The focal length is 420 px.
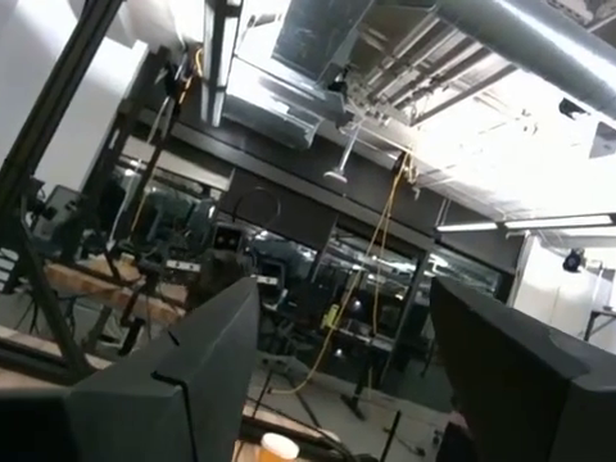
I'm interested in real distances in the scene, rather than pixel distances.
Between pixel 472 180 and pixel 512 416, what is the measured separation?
4597mm

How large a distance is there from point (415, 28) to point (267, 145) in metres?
1.922

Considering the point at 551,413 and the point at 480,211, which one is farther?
the point at 480,211

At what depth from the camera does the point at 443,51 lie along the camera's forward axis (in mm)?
2983

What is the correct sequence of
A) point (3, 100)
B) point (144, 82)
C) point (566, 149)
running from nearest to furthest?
point (3, 100) → point (566, 149) → point (144, 82)

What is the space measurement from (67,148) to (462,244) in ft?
13.098

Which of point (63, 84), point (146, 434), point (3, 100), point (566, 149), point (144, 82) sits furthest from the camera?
point (144, 82)

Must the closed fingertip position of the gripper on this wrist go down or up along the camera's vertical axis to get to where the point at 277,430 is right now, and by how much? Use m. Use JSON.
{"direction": "down", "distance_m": 0.329}

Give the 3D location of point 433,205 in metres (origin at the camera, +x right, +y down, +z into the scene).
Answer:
(1.412, -0.282, 4.612)

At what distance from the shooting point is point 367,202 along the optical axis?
4.429 m

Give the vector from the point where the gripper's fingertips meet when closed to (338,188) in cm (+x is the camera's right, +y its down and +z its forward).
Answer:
(31.0, -47.4, 426.2)

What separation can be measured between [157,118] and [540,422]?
12.856 feet

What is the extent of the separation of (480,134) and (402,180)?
1.089 m

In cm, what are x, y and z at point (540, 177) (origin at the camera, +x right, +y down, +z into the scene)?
(217.6, -49.7, 377.6)

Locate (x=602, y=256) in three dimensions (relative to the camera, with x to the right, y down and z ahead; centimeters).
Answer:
(306.6, 26.0, 417.9)

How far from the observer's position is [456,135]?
380.8 centimetres

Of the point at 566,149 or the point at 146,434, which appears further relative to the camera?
the point at 566,149

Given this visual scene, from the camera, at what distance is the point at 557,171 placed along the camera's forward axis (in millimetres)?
3591

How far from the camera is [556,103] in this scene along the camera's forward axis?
303.0 cm

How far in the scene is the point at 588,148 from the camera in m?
3.210

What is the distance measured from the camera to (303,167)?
4344 mm

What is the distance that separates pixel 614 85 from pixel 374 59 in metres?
1.745

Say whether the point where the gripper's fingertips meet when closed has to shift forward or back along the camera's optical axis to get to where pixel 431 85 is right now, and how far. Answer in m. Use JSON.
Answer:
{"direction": "forward", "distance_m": 3.248}

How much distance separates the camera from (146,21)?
3.428 metres

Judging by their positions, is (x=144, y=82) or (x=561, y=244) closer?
(x=144, y=82)

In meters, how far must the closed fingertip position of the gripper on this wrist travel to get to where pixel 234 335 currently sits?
0.039

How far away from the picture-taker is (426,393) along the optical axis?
12.799 feet
